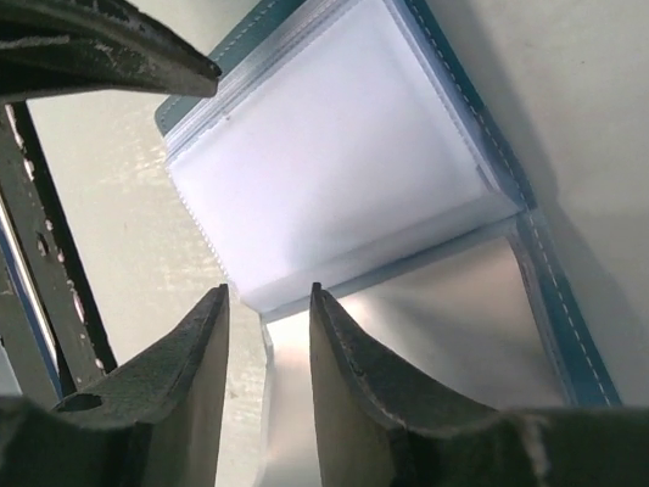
Which of these is closer to the viewer: the spot at pixel (151,412) or the spot at pixel (498,24)?
=> The spot at pixel (151,412).
Which of these is closer to the viewer: the spot at pixel (235,280) or the spot at pixel (505,173)?
=> The spot at pixel (505,173).
Which of these is closer to the viewer: the spot at pixel (294,409) or the spot at pixel (619,228)?
=> The spot at pixel (619,228).
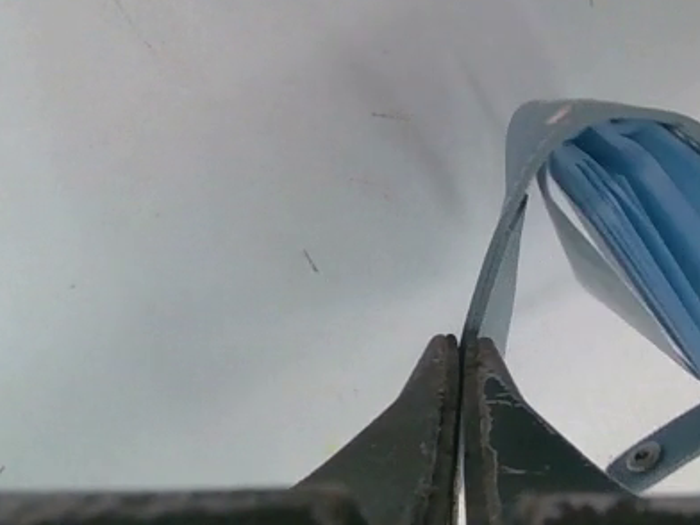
Which of these is closer to the viewer: the spot at pixel (434,384) or the spot at pixel (613,365)?
=> The spot at pixel (434,384).
